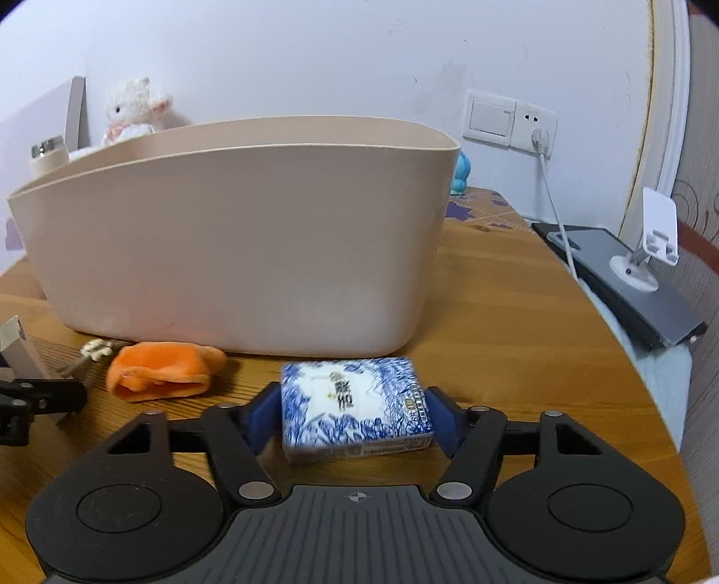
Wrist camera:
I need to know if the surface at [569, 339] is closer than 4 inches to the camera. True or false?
False

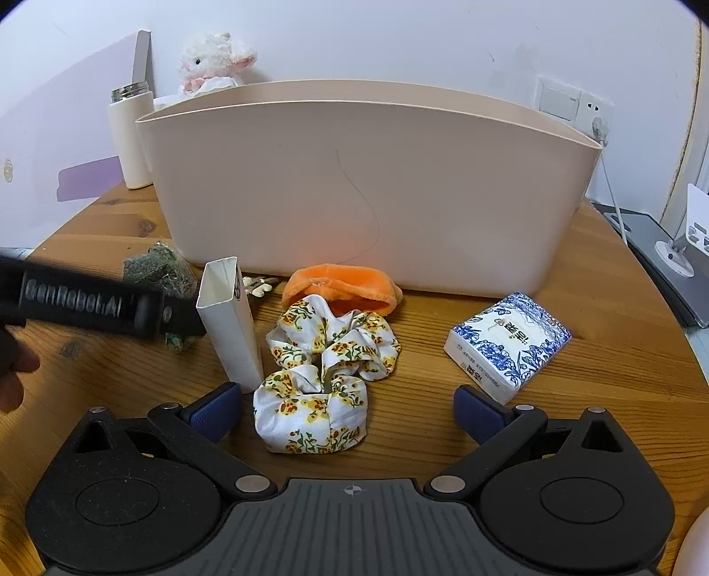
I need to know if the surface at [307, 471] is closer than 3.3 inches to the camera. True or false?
False

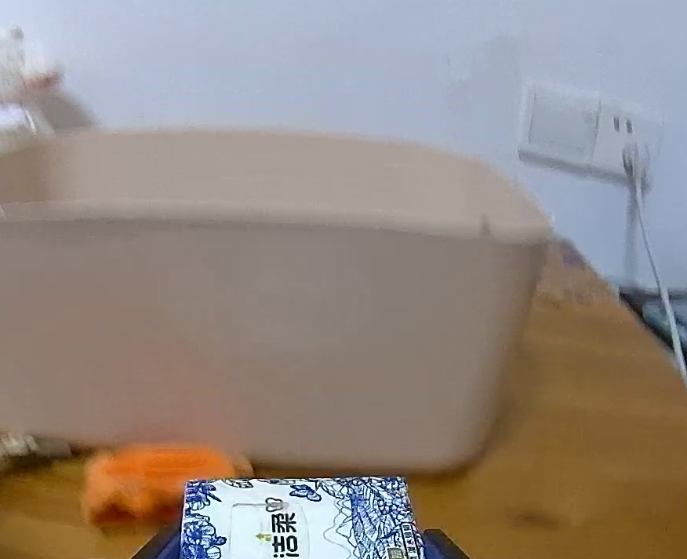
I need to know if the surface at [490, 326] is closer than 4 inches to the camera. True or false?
False

